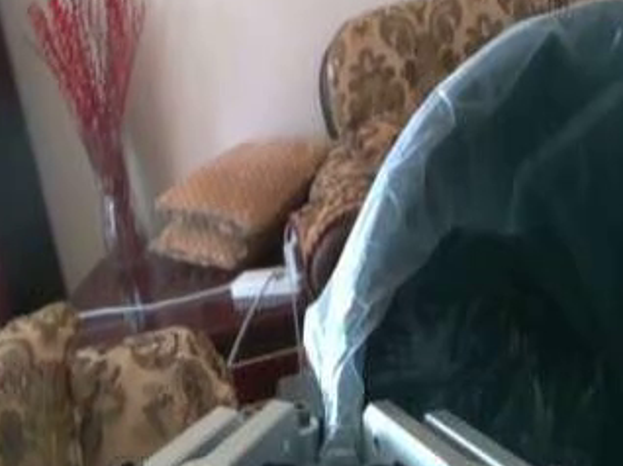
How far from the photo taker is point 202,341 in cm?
107.6

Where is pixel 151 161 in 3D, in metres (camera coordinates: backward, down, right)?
(-2.298, -0.197, -0.580)

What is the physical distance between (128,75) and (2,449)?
1.466m

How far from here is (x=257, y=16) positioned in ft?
7.190

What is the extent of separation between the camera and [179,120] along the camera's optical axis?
2.266 metres

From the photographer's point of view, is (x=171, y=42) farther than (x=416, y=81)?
Yes

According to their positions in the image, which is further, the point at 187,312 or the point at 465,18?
the point at 465,18

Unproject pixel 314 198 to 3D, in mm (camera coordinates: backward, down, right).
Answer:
(-1641, -68, 8)

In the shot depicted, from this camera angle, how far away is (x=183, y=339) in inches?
42.13

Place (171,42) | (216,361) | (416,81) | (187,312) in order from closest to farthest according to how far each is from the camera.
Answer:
1. (216,361)
2. (187,312)
3. (416,81)
4. (171,42)

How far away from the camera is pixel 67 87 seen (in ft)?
6.793

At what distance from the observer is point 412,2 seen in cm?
195.7

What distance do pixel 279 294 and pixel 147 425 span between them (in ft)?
2.011

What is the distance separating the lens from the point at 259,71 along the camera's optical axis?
2.225m

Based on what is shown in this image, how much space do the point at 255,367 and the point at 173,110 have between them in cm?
100.7

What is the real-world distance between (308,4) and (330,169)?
0.672 m

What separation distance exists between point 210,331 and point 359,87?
75.8 centimetres

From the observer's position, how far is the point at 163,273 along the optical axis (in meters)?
1.940

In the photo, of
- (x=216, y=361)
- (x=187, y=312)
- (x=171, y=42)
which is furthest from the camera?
(x=171, y=42)

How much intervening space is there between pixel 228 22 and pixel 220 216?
2.211 feet

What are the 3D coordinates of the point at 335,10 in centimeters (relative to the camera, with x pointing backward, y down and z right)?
(-218.0, -57.8, 8.6)

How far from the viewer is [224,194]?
1.820 m
